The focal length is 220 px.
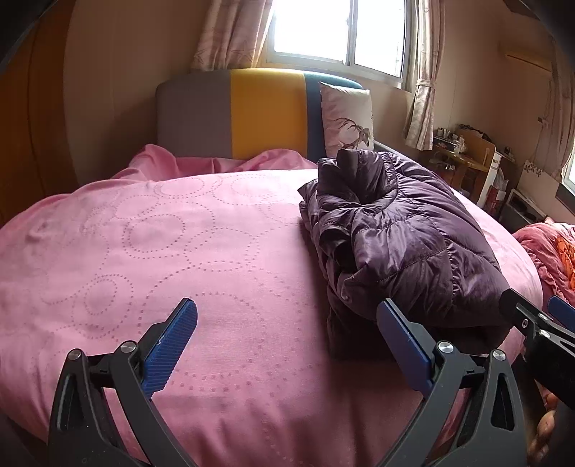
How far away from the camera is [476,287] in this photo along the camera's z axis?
0.403 ft

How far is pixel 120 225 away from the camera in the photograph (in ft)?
0.997

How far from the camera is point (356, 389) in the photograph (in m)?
0.145

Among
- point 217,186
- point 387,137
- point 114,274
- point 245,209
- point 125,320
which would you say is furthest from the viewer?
point 387,137

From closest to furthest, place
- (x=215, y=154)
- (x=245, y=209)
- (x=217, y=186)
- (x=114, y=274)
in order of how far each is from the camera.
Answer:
1. (x=114, y=274)
2. (x=245, y=209)
3. (x=217, y=186)
4. (x=215, y=154)

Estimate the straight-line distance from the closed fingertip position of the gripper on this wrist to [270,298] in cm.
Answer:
9.5

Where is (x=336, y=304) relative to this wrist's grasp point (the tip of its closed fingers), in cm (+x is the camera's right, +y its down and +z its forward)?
(3.6, 1.2, 2.6)

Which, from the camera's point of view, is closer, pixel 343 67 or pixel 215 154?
pixel 215 154

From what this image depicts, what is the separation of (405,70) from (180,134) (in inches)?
71.67

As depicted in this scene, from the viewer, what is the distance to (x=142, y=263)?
242mm

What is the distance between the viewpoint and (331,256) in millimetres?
161

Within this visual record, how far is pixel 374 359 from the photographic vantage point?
6.62 inches

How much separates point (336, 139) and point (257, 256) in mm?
964

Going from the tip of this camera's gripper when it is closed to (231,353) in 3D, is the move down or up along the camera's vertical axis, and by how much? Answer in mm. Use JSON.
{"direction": "down", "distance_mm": 61}

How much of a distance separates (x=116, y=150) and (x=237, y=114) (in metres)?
0.850

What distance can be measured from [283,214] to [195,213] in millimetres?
147

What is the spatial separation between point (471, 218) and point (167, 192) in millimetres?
526

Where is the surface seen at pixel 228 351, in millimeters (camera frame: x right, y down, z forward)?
(-52, 95, 168)

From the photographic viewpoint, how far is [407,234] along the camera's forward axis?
14.9 cm

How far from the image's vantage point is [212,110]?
89.2 cm

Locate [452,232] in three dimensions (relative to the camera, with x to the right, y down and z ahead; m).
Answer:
(0.146, -0.007, 0.158)

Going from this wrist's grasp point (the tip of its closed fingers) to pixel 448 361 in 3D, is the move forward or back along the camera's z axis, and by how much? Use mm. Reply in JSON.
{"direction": "back", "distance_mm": 76}

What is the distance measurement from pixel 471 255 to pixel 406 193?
103mm

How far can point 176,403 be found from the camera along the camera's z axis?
4.75 inches

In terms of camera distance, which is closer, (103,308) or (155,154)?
(103,308)

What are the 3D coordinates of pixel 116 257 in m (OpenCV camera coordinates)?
(-0.244, 0.024, 0.246)

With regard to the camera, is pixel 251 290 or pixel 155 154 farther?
pixel 155 154
